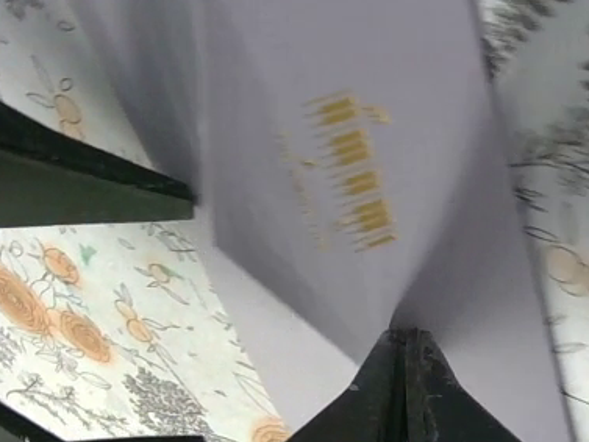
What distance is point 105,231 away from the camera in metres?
0.240

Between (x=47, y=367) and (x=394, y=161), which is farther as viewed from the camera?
(x=47, y=367)

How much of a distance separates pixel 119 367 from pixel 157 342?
4.1 centimetres

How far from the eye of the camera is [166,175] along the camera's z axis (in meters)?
0.203

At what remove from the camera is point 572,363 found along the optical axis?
15.1cm

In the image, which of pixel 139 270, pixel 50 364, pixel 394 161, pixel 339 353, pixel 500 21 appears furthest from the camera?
pixel 50 364

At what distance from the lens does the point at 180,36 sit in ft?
0.557

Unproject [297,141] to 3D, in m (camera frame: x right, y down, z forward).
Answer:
(0.001, -0.019, 0.164)

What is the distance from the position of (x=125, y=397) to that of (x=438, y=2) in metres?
0.241

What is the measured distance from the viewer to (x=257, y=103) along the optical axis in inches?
6.52

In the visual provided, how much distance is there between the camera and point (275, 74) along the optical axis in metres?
0.157

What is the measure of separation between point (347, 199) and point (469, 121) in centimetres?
4.1

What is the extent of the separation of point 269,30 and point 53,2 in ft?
0.230

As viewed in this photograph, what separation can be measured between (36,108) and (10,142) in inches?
2.46

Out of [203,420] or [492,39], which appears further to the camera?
[203,420]

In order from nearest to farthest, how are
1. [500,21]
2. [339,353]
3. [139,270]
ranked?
[500,21], [339,353], [139,270]

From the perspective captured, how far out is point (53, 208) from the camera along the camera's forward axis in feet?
0.627

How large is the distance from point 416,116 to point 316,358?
0.096m

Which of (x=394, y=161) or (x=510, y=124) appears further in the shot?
(x=394, y=161)

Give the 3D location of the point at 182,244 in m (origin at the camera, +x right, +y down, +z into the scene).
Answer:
(-0.034, 0.008, 0.219)

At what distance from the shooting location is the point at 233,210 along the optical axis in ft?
0.633

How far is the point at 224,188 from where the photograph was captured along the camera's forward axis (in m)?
0.190

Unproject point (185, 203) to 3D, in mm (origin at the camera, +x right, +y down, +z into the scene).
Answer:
(-29, -4, 194)
